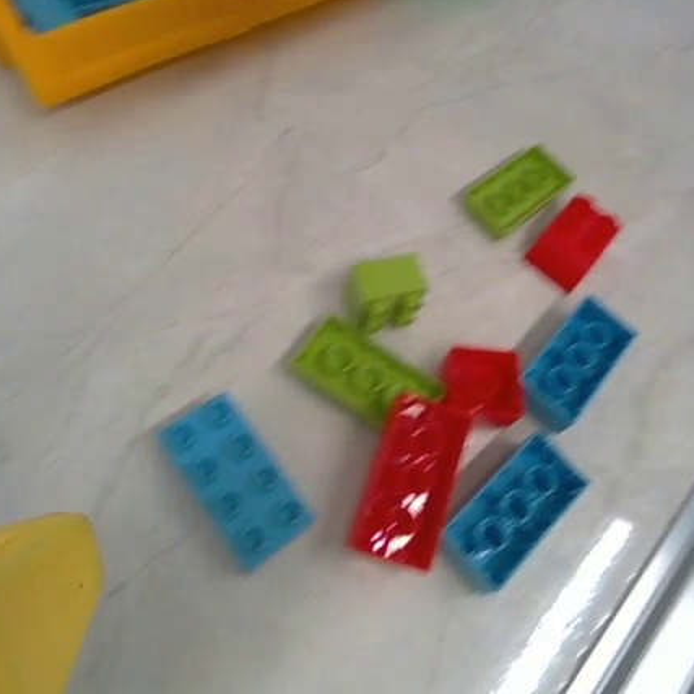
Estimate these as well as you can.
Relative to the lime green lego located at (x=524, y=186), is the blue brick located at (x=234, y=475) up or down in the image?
Down

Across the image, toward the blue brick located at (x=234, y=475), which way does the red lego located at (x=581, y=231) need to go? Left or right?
Left

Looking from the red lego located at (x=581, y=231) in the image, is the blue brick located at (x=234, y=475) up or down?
Down

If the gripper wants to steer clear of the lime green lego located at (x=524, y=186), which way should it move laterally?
Left

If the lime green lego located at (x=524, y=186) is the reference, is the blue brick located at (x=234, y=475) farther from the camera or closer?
Closer

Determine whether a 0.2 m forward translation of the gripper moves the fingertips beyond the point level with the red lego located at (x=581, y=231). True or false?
False

